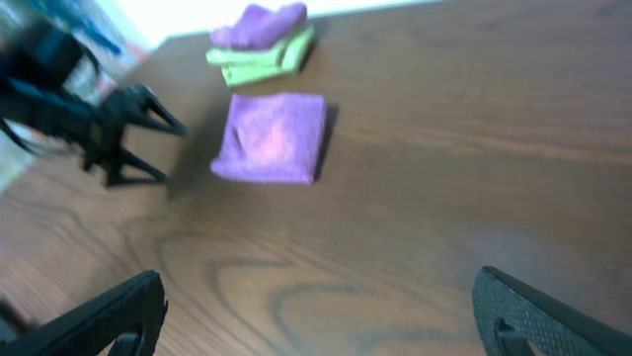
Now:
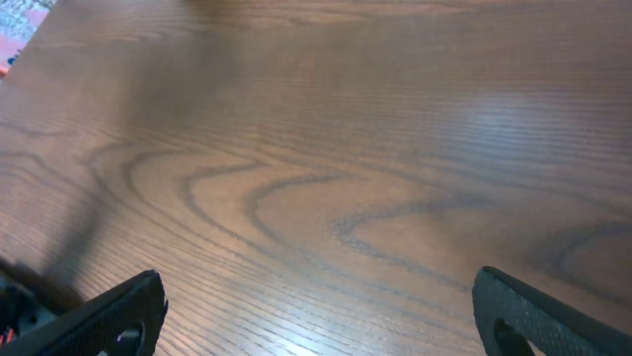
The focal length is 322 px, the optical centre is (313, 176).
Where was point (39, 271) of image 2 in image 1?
hidden
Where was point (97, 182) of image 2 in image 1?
[127, 250]
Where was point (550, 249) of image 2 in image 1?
out of view
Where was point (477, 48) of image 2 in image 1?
[495, 190]
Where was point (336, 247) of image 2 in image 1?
out of view
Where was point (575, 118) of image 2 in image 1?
[585, 271]
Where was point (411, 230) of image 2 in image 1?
out of view
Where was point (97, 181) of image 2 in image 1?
[128, 249]
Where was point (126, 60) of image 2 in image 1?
[177, 141]
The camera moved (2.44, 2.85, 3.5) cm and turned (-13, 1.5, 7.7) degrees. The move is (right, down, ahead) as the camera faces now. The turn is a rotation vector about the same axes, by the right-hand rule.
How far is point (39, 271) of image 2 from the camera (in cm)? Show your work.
Same point in image 1: hidden, so can't triangulate
Depth ≈ 39.4 cm
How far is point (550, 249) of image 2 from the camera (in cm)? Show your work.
Same point in image 1: out of view, so can't triangulate
Depth ≈ 20.0 cm
